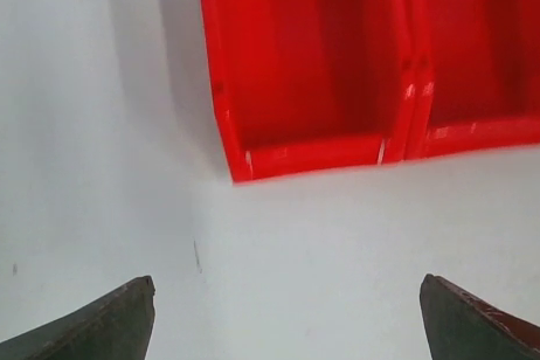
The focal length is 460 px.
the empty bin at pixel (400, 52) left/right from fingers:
Right by 7cm.
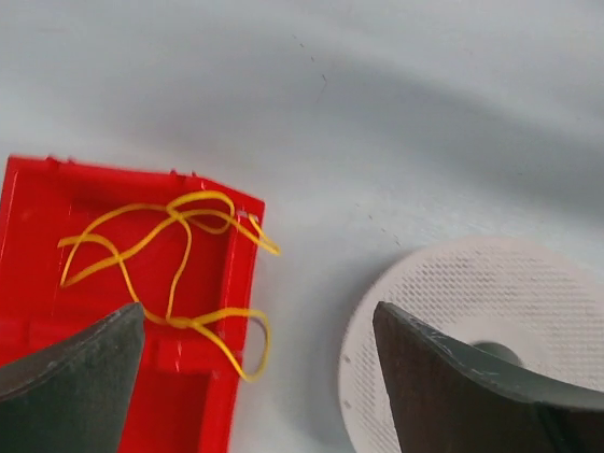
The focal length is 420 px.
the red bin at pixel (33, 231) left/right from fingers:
Left by 17cm.
